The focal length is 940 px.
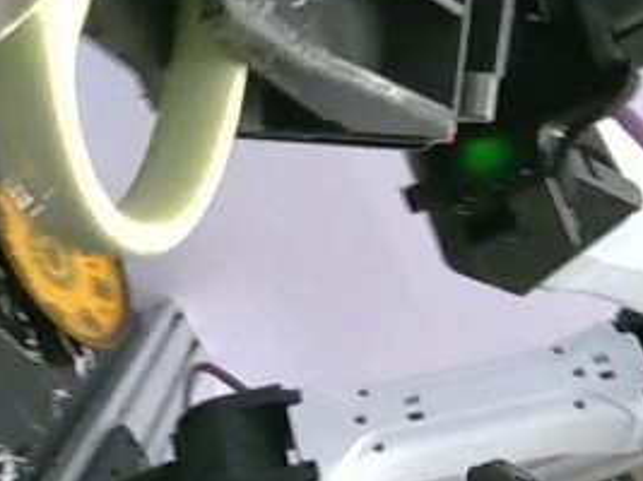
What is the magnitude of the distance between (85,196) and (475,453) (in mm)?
425

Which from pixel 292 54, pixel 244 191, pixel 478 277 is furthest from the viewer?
pixel 244 191

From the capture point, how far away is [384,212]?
80.8 centimetres

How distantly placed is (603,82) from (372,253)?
51.6cm

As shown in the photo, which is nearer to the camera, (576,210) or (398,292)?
(576,210)

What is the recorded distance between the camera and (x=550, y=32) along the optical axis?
30.3 centimetres

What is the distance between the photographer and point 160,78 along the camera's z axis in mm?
150

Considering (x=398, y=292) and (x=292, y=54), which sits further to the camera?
(x=398, y=292)

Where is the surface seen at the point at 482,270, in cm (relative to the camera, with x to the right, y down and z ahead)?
(5.5, 1.1, 33.4)

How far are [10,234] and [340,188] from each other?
0.291 metres

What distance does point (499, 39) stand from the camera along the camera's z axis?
20.6 cm

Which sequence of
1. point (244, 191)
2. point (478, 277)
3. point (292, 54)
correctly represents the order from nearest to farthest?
1. point (292, 54)
2. point (478, 277)
3. point (244, 191)

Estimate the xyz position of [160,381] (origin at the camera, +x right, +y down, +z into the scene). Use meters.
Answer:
(-0.130, 0.114, 0.744)

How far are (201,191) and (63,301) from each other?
0.540 meters

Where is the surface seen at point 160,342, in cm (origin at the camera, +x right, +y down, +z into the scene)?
(-13.6, 8.6, 77.9)

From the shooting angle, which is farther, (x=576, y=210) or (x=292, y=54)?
(x=576, y=210)

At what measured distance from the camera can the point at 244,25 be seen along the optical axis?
13.2cm

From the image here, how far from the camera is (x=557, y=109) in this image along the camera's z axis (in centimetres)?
31.3

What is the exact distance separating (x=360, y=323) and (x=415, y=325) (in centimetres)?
4.9

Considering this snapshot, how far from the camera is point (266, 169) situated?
2.602 feet

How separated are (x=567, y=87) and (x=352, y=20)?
158mm

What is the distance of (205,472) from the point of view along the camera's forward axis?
1.631 feet

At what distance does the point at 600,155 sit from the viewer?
0.352 metres
